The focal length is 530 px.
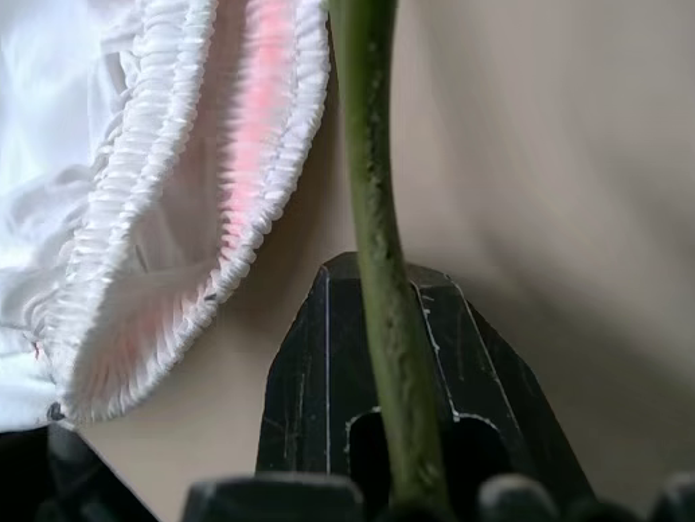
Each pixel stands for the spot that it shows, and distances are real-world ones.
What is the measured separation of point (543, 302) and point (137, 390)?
0.265 feet

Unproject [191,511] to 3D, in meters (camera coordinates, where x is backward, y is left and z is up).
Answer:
(-0.049, 0.014, -0.023)

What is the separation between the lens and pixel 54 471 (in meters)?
0.34

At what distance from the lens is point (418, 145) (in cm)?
9.9

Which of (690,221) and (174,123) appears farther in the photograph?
(174,123)

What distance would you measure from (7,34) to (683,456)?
0.20 meters

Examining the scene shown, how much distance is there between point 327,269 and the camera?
84mm

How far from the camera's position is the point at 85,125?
0.12 meters

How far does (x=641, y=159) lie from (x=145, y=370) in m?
0.10

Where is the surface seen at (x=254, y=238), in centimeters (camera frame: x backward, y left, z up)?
(-10.3, 1.8, 0.4)

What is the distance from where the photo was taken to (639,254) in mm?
80

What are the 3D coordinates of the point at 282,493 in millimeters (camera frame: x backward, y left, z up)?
(-49, 6, -21)

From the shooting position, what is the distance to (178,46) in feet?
0.34

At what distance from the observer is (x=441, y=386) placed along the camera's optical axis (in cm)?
6.3

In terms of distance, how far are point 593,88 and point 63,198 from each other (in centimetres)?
11.2

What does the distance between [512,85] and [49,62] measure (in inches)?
4.95

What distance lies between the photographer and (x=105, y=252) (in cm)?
10.2

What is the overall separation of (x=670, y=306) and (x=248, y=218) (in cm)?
7.3

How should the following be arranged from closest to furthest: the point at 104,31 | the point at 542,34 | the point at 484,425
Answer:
the point at 484,425 → the point at 542,34 → the point at 104,31

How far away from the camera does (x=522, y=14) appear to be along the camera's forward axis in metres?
0.09

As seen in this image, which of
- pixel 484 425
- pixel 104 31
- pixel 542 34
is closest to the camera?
pixel 484 425

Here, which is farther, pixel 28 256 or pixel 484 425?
pixel 28 256
